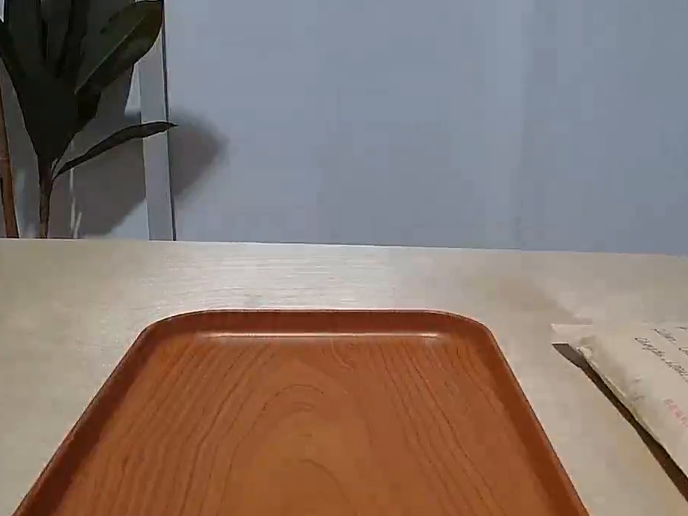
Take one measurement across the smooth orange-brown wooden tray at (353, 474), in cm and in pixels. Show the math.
Real size ≈ 17.2 cm
Edge pixels: (30, 491), (572, 488)
Size in the image = sqrt((572 - 30)^2 + (491 - 488)^2) = 542 px
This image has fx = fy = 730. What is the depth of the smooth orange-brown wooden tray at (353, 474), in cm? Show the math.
Depth = focal length * real size / size in the image = 730 * 17.2 / 542 = 23.2 cm
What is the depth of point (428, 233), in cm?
170.4
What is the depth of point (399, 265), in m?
0.520
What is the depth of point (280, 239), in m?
1.680
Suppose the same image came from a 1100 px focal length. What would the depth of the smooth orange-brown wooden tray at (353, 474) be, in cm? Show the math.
Depth = focal length * real size / size in the image = 1100 * 17.2 / 542 = 34.9 cm
